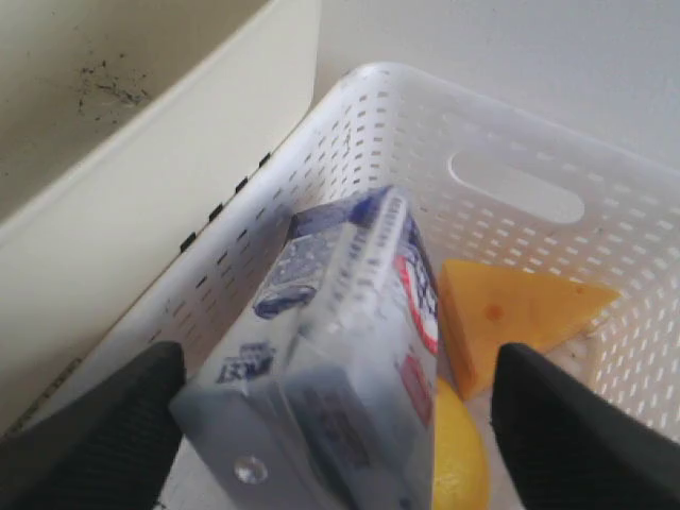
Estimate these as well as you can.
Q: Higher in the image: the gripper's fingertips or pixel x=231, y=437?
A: The gripper's fingertips
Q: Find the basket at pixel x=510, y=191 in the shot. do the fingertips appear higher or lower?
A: Lower
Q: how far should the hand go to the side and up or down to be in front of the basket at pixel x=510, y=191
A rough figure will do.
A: Right: 69 millimetres, up: 16 millimetres
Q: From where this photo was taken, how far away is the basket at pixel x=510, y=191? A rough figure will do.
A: 211 millimetres
